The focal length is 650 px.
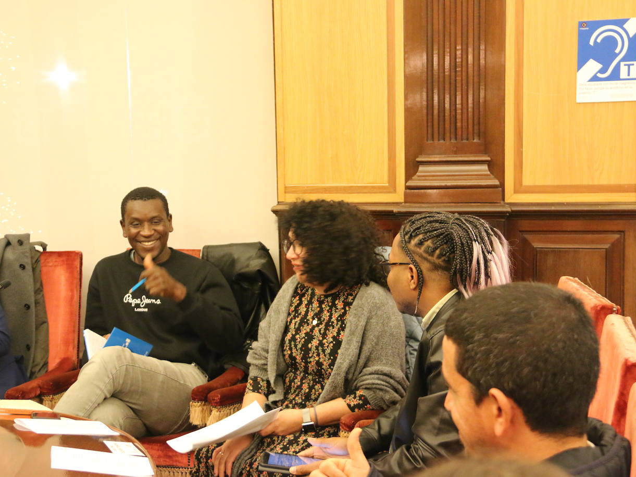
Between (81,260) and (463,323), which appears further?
(81,260)

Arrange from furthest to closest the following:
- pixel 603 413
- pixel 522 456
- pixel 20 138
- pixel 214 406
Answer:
pixel 20 138, pixel 214 406, pixel 603 413, pixel 522 456

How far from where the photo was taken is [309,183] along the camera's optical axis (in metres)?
2.94

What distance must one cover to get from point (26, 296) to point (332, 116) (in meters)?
1.71

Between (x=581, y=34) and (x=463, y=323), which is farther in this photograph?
(x=581, y=34)

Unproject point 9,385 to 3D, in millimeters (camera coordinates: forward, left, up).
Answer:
(2915, 1385, -659)

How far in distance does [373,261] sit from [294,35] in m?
1.16

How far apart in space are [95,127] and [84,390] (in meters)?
1.82

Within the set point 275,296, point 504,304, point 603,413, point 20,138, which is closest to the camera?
point 504,304

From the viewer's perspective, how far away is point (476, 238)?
5.72 feet

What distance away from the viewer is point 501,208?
2.66 meters

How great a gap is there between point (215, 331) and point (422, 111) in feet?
4.21

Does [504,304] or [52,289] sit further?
[52,289]

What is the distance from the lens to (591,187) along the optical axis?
8.74ft

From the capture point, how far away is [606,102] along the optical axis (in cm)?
262

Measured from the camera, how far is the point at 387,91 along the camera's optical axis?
2.81m

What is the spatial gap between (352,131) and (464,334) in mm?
1929

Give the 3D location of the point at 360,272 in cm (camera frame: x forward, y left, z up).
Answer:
(231, -15, -12)

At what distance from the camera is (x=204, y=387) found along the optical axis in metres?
2.48

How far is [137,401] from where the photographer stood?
2.47 metres

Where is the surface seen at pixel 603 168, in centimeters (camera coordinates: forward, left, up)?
(265, -118, 29)

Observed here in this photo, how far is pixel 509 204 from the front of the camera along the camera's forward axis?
272 cm

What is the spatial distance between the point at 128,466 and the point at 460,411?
0.93 m
